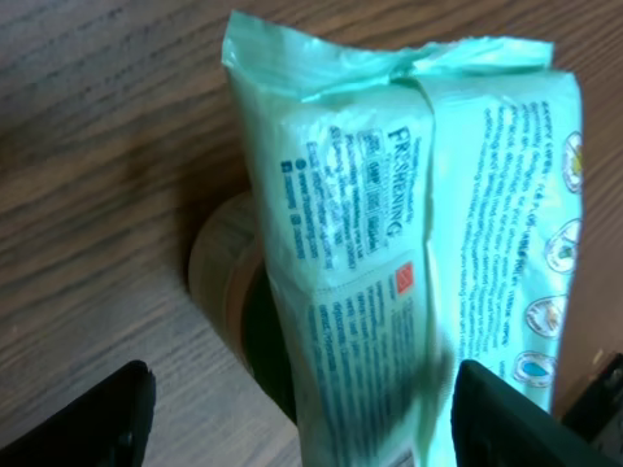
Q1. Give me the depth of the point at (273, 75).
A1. 2.6 inches

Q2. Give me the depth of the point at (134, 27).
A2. 5.5 inches

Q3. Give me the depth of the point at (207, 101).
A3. 6.2 inches

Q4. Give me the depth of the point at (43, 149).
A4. 5.3 inches

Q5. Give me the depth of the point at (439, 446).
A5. 4.0 inches

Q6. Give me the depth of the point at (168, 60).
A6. 5.8 inches

